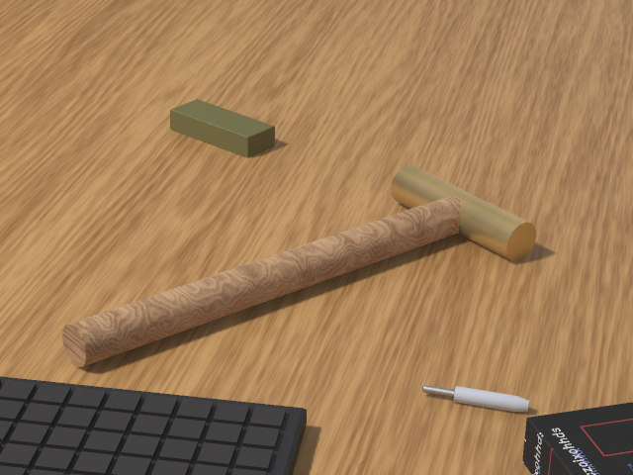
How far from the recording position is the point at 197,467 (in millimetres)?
777

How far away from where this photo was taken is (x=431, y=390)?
0.87m

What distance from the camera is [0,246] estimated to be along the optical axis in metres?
1.02

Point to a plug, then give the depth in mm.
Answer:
(482, 398), 860 mm

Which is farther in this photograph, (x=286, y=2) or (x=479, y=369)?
(x=286, y=2)

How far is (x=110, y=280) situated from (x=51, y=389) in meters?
0.16

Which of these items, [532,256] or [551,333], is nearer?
[551,333]

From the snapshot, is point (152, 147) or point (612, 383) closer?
point (612, 383)

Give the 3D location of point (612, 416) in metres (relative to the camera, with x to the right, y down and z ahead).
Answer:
(0.149, 0.090, 0.809)

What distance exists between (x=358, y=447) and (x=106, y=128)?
456 millimetres

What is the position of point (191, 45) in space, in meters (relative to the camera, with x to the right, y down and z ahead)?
(-0.107, -0.164, 1.371)

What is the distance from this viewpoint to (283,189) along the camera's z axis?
1.11 m

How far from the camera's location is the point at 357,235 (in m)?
0.99

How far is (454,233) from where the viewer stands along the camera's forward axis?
104.3 centimetres

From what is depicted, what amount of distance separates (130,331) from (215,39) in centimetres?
54.3

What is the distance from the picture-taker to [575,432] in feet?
2.60

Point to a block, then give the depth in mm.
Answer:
(223, 128), 1163 mm

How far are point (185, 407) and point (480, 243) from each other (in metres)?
0.28

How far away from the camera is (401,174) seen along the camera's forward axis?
42.53 inches
